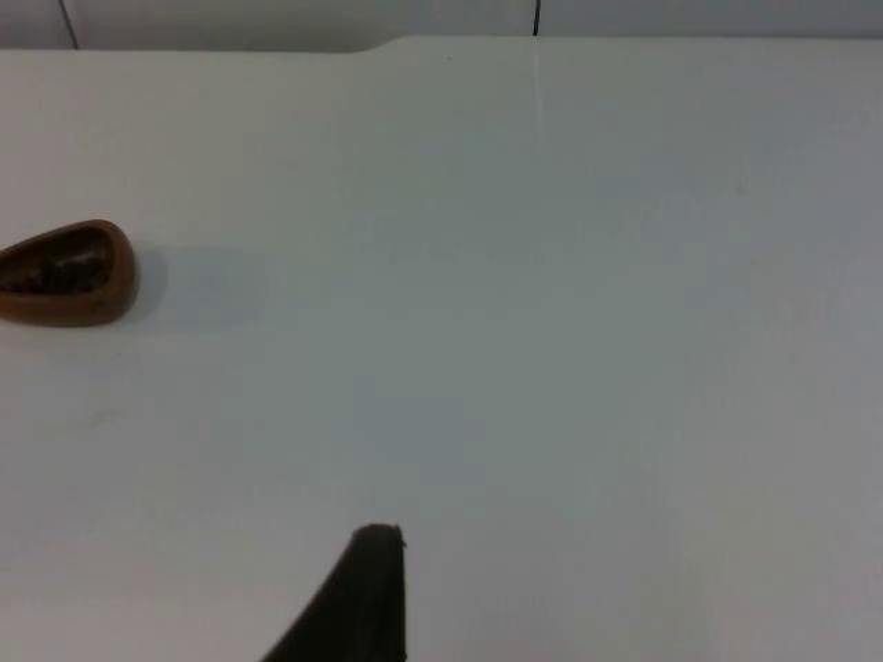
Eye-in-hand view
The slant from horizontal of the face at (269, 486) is 0°.
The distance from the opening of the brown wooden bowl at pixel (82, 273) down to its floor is 2.1 centimeters.
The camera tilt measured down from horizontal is 48°.
